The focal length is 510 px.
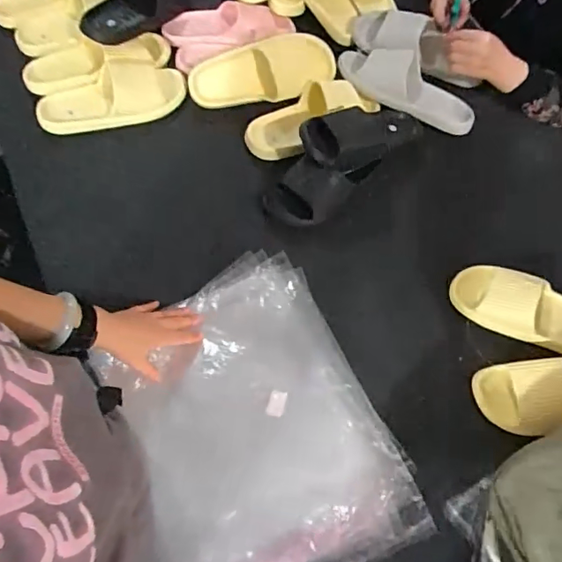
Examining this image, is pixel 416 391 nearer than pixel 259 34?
Yes

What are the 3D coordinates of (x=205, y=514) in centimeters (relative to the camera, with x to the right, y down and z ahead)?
(-9.7, 29.8, 64.9)

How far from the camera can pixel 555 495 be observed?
522 mm

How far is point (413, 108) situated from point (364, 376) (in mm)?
504

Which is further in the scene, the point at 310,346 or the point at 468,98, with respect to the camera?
the point at 468,98

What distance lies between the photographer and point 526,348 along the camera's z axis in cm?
77.5

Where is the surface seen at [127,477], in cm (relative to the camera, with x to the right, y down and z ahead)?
(-14.4, 18.4, 47.6)

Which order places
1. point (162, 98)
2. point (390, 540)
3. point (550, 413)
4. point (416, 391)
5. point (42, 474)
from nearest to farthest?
point (42, 474), point (390, 540), point (550, 413), point (416, 391), point (162, 98)

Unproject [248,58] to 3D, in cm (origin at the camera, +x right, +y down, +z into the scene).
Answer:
(-5.9, -40.3, 92.4)

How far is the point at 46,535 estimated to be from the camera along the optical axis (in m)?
0.301

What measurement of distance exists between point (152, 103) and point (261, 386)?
57.4cm

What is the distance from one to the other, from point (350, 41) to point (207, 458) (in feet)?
2.689

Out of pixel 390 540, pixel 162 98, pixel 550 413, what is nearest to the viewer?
pixel 390 540

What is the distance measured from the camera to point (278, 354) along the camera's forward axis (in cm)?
74.0

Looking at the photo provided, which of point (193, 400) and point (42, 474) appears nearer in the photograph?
point (42, 474)

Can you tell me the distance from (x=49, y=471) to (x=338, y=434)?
0.417 m

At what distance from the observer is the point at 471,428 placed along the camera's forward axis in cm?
73.1

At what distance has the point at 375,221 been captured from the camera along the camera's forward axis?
83.7 cm

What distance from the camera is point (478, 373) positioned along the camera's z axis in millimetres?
765

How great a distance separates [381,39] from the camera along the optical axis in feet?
3.224

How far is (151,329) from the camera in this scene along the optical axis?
2.346 ft

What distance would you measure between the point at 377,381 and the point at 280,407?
0.563 ft

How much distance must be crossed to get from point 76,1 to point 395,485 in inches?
42.19
